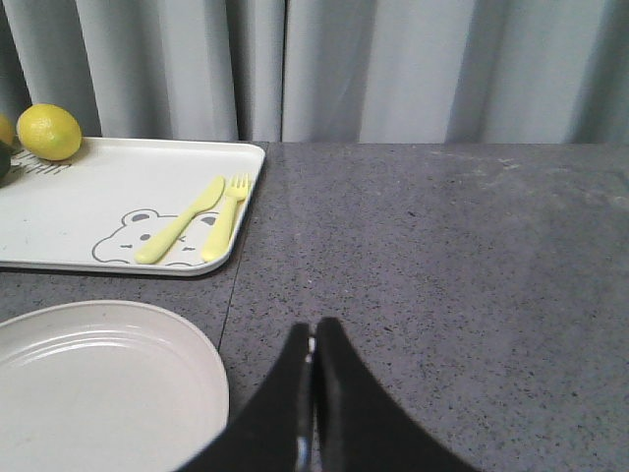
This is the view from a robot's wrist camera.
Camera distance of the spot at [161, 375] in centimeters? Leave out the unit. 32.2
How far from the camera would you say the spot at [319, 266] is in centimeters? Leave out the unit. 43.0
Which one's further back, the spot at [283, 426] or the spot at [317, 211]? spot at [317, 211]
